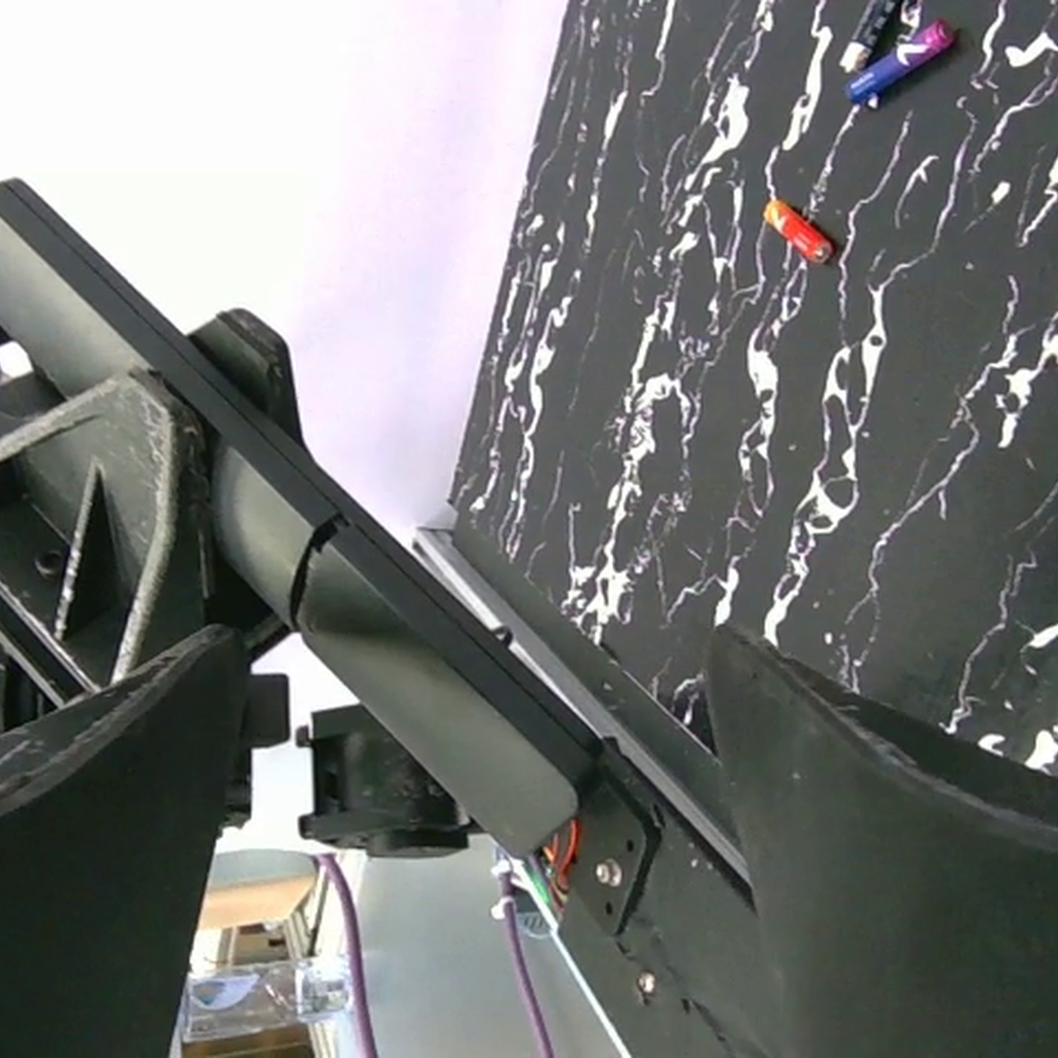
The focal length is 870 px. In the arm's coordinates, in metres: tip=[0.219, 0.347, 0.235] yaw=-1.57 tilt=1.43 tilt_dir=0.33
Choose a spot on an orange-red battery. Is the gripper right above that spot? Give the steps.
Orange-red battery: pixel (781, 219)
Going straight down, the gripper lands at: (478, 650)
Error right in the image ≈ -0.098 m (measured in the arm's xy plane; from this camera angle, the point appears right of the landing spot)
Error up in the image ≈ 0.234 m
Image right, in the arm's axes = (cos(yaw), sin(yaw)) = (cos(-1.57), sin(-1.57)) = (0.001, -1.000)
Image up, in the arm's axes = (-sin(yaw), cos(yaw)) = (1.000, 0.001)
Move = error right × image right + error up × image up = -0.098 × (0.001, -1.000) + 0.234 × (1.000, 0.001) = (0.234, 0.098) m
Target = tip + move = (0.219, 0.347) + (0.234, 0.098) = (0.453, 0.445) m
Distance to move = √(0.234² + 0.098²) = 0.254 m
Lined up (within 0.02 m)? 0.254 ≥ 0.02, so no
